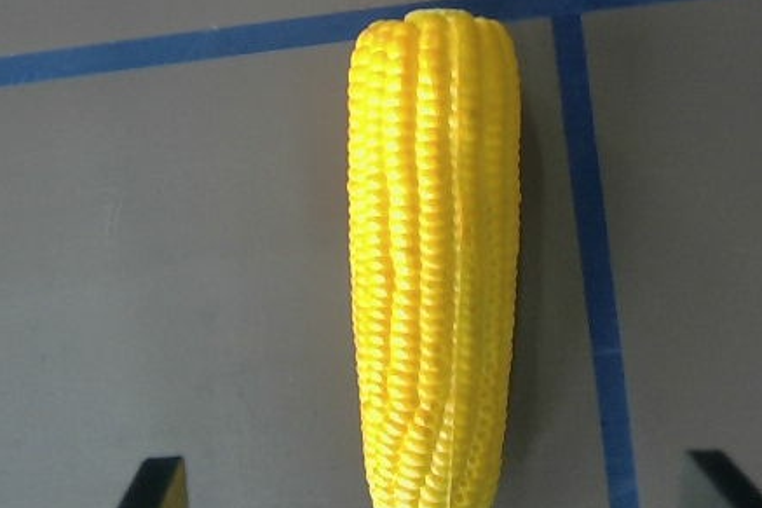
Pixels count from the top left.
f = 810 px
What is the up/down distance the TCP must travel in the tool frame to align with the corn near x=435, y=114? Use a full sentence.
The TCP, moving up or down in the tool frame to center on the corn near x=435, y=114, needs to go 6.9 cm up.
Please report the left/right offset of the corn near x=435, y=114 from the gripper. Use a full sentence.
Seen from the wrist camera, the corn near x=435, y=114 is offset from the fingertips by 0.8 cm right.
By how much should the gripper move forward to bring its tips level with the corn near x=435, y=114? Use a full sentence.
Measured along the approach axis, the fingertips are short of the corn near x=435, y=114 by 7.3 cm.
